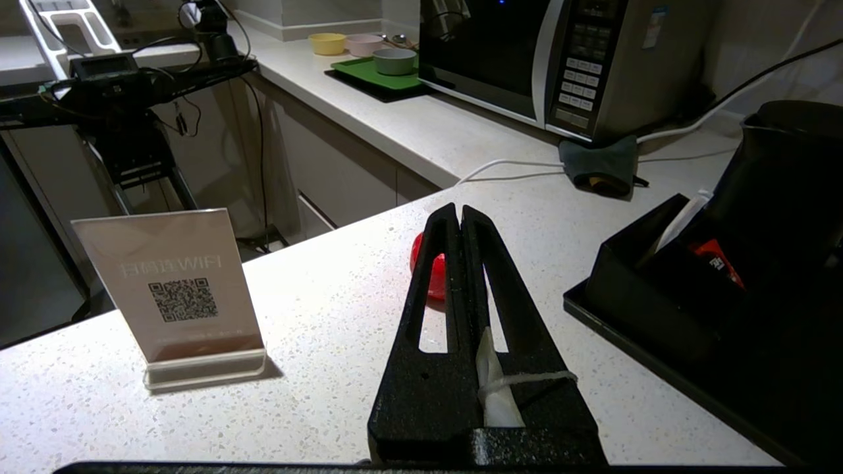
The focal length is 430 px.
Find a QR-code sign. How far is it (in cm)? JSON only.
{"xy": [182, 297], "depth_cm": 34.5}
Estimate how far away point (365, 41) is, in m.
1.409
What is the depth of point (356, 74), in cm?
109.0
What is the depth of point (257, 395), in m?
0.366
